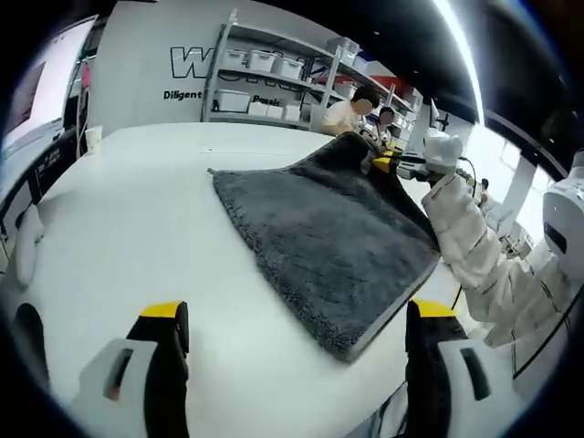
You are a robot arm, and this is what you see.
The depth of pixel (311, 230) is 25.0 centimetres.
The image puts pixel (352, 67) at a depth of 220.3 centimetres.
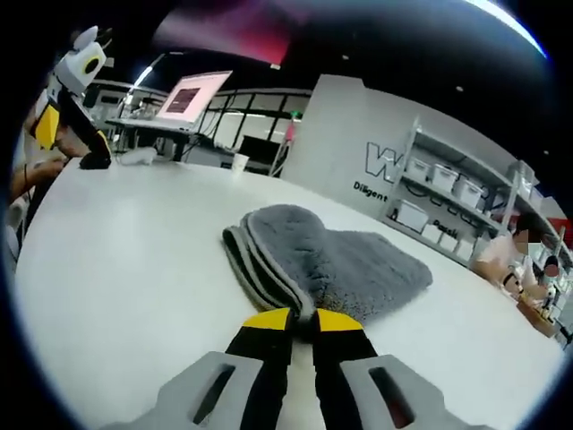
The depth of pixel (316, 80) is 288.8 centimetres.
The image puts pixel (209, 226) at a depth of 25.0 centimetres.
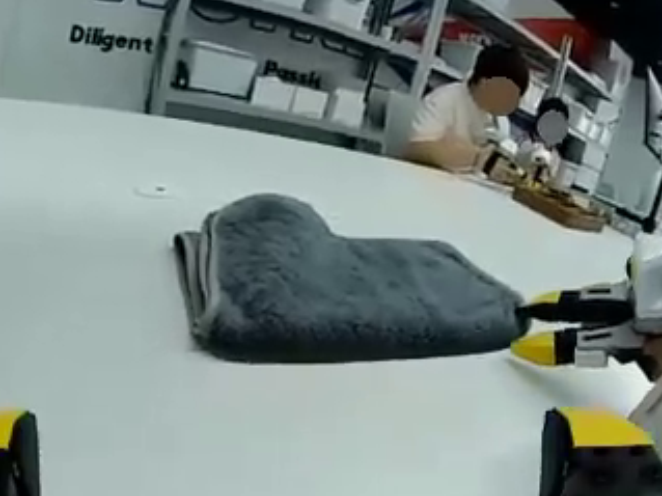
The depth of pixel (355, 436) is 25.4 centimetres.
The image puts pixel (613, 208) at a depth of 203.0 centimetres.
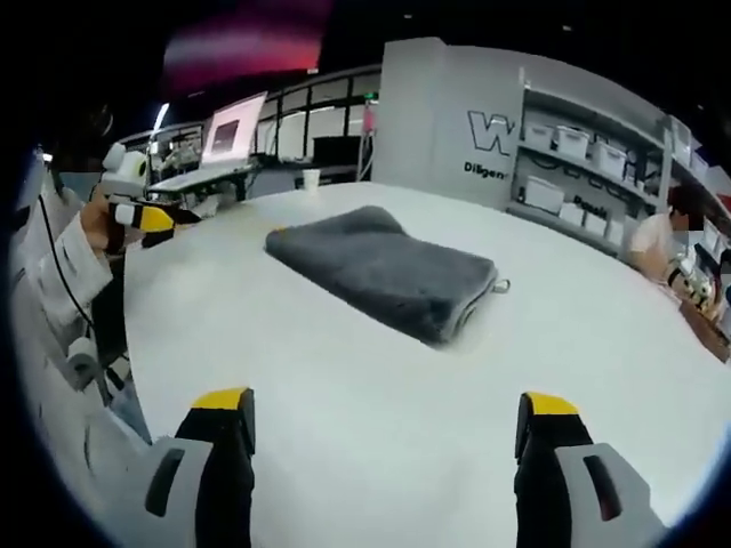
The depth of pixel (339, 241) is 35.5 centimetres.
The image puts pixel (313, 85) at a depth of 330.9 centimetres.
